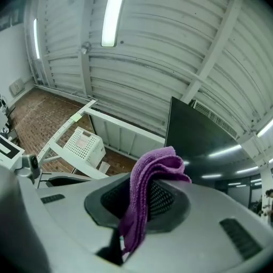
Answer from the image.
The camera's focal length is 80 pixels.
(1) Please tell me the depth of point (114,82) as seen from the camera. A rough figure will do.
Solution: 1.4 meters
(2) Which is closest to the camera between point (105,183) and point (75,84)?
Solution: Point (105,183)
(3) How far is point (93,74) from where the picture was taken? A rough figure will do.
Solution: 1.4 meters
